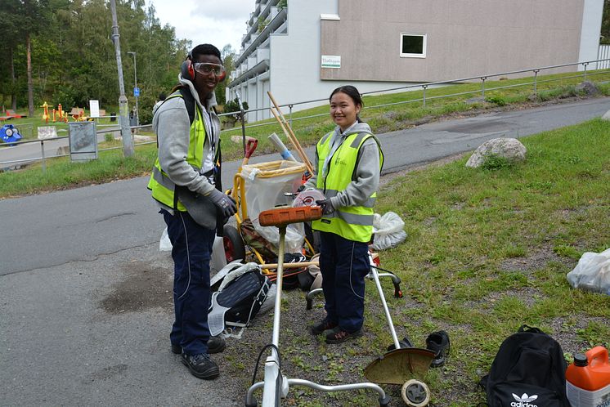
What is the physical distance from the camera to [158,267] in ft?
19.5

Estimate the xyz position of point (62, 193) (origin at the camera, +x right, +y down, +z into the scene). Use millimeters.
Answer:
(-5170, -218, 10641)

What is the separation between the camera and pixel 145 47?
62844mm

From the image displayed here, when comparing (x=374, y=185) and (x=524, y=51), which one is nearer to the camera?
(x=374, y=185)

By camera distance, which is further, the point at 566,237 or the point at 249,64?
the point at 249,64

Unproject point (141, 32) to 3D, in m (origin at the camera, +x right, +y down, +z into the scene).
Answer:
(-21.07, -22.02, 64.12)

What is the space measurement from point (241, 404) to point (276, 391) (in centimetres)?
75

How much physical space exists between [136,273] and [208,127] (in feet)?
9.42

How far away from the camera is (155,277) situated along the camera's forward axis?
5.63 metres

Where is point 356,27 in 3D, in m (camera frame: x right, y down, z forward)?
(2.87, -9.91, 28.06)

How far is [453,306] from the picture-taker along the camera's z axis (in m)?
4.35

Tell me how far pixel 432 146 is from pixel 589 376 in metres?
9.70

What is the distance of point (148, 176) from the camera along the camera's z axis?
12.0 meters

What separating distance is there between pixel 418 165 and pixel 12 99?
232 ft

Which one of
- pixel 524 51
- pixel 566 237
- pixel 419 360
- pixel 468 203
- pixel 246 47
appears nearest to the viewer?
pixel 419 360

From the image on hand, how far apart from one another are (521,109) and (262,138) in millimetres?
8703

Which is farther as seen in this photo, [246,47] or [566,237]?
[246,47]

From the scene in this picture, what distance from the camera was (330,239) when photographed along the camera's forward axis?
13.0ft

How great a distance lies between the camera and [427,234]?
6066 mm

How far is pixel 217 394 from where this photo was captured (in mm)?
3377

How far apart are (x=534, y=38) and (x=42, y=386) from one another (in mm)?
31875

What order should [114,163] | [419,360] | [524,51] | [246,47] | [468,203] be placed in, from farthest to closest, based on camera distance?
[246,47]
[524,51]
[114,163]
[468,203]
[419,360]

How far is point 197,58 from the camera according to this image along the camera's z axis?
11.5 feet
